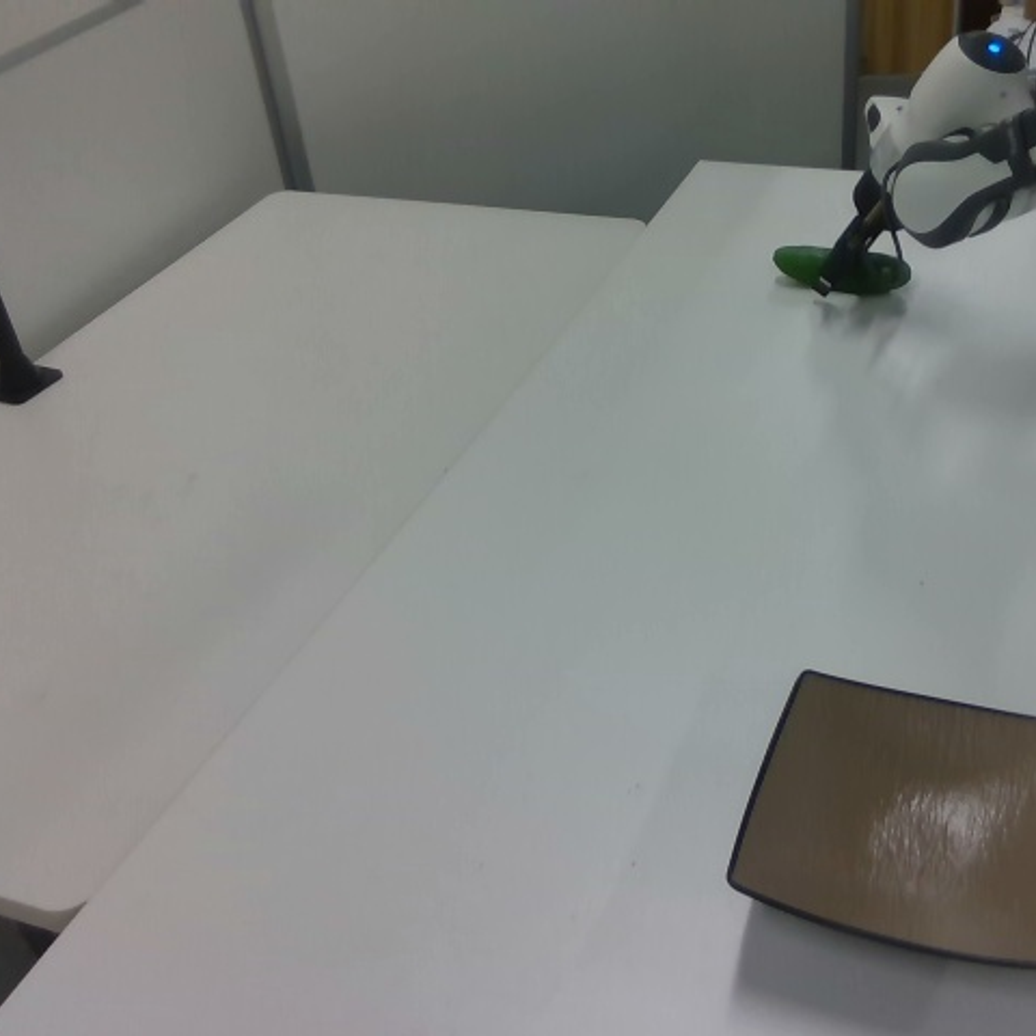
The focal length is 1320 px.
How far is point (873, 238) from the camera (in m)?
1.49
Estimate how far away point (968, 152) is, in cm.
121.3
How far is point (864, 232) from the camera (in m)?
1.47
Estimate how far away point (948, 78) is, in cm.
128.7
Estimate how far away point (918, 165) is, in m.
1.25
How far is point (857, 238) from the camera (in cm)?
146.5
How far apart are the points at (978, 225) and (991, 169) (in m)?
0.08
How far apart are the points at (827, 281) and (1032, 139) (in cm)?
39.3
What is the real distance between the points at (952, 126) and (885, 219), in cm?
15.2
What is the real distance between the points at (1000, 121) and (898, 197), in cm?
12.7
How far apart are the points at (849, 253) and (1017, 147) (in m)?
0.31
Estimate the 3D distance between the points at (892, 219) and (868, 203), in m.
0.03
